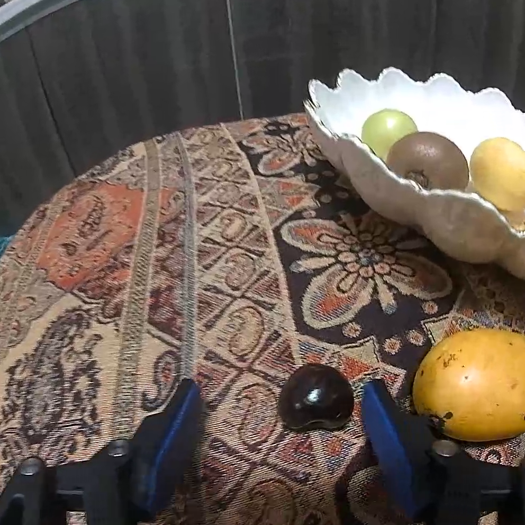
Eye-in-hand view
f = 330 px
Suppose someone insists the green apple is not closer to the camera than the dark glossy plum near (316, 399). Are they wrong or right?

right

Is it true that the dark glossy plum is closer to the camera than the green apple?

yes

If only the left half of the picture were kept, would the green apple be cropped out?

yes

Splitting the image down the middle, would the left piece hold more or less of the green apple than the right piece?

less

